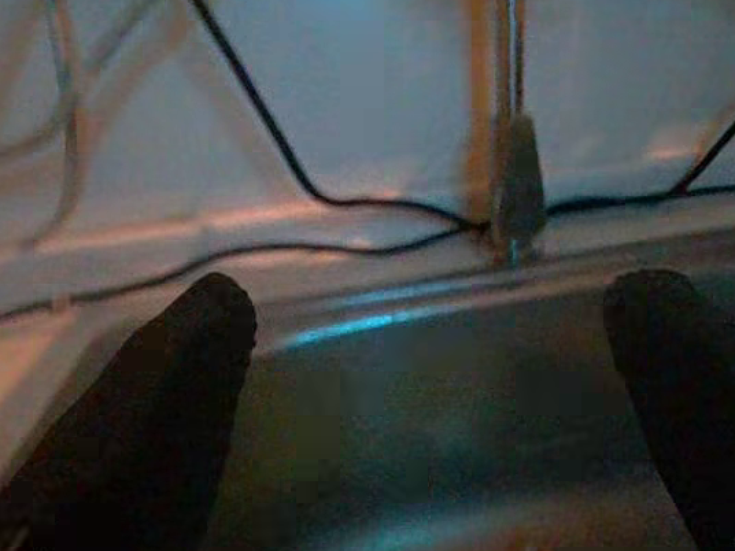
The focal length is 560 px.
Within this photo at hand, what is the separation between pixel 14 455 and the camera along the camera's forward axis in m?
0.242

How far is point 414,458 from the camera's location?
1.115 feet

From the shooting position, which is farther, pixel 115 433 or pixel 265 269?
pixel 265 269

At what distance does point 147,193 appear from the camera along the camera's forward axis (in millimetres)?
361

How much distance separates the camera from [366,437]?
12.98 inches

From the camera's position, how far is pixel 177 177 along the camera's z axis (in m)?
0.358

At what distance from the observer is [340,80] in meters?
0.338

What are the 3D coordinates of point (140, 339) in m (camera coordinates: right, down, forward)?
(-0.033, 0.009, 0.082)

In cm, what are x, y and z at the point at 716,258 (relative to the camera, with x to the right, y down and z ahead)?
(21.3, -1.0, 32.7)

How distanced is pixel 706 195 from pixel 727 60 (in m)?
0.094

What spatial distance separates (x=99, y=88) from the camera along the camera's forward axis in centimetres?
31.6

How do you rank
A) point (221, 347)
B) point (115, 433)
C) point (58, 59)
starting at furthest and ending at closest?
point (58, 59)
point (221, 347)
point (115, 433)

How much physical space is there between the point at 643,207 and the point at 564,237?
2.93 inches

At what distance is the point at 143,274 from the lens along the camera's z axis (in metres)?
0.374

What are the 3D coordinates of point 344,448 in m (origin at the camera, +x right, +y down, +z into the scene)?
(-0.013, 0.102, 0.327)

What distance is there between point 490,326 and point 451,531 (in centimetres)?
13.3

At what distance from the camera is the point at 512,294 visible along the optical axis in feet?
1.059

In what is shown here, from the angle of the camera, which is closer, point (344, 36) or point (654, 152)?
point (344, 36)

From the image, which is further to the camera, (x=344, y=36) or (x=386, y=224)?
(x=386, y=224)

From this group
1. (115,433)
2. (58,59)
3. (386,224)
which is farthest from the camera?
(386,224)

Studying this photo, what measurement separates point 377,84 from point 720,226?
244mm

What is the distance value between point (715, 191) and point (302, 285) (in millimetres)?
312

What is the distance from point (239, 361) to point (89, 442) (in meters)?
0.032
